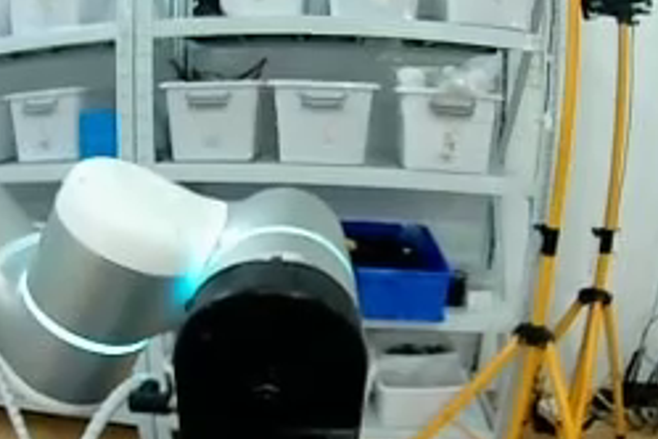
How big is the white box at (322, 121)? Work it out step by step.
Physical size ~ 24.5 cm
Opposite edges: (278, 121), (368, 121)
Apparent size = 368 - 278 = 90 px
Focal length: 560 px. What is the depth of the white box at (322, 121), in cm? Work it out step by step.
Depth = focal length * physical size / apparent size = 560 * 24.5 / 90 = 152.4 cm
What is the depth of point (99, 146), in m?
1.599
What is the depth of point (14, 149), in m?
1.739
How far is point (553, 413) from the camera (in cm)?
194.1
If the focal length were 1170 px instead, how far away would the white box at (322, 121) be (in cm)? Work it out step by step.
Depth = focal length * physical size / apparent size = 1170 * 24.5 / 90 = 318.5 cm
